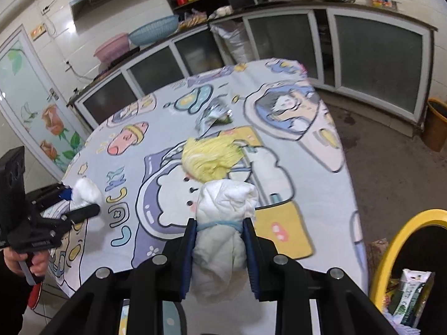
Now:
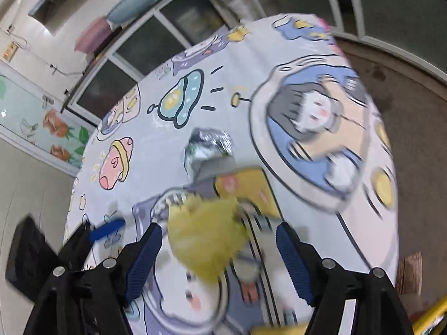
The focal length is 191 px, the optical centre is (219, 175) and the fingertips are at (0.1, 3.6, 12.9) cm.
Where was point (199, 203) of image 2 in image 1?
[208, 139]
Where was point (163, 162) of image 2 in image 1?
[176, 132]
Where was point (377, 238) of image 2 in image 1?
[326, 154]
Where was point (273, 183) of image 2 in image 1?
[257, 132]
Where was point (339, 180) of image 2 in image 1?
[297, 128]
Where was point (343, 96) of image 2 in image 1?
[304, 98]
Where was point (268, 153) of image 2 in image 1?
[255, 120]
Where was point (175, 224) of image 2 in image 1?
[190, 148]
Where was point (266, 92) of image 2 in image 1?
[256, 95]
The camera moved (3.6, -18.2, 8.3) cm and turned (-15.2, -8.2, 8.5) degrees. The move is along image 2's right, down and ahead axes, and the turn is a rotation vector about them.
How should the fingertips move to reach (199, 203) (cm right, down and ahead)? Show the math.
In image 1: (208, 139)
Lens distortion: small
Corrected for the turn = (208, 139) rotated by (15.2, 8.2, -8.5) degrees = (226, 83)
Parallax in y = 83 - 203 = -120 px
Pixels from centre = 83 - 175 = -92 px
Depth = (focal length · move down - pixels from centre · move ahead) / parallax = (191 · (-18.2) - (-92) · 8.3) / (-120) = (-3476.2 - (-763.6)) / (-120) = -2712.6 / (-120) = 22.6 cm
Right of the camera = (x - centre x) · depth / focal length = (199 - 219) · 22.6 / 191 = -2.4 cm
Down from the camera = (y - centre y) · depth / focal length = (203 - 175) · 22.6 / 191 = 3.3 cm
From the fingertips = (right, down, depth) - fingertips = (-2.4, 3.3, 22.6) - (0.1, 3.6, 12.9) = (-2.5, -0.3, 9.7) cm
Would the fingertips close on that exact spot? no
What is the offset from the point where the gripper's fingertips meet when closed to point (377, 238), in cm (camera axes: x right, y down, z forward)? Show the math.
In image 1: (326, 154)
Lens distortion: too large to triangulate
Depth ≈ 13.0 cm
Right of the camera ≈ 15.2 cm
Down from the camera ≈ 6.1 cm
From the fingertips = (right, down, depth) - fingertips = (15.2, 6.1, 13.0) - (0.1, 3.6, 12.9) = (15.1, 2.5, 0.1) cm
Would the fingertips close on that exact spot? no
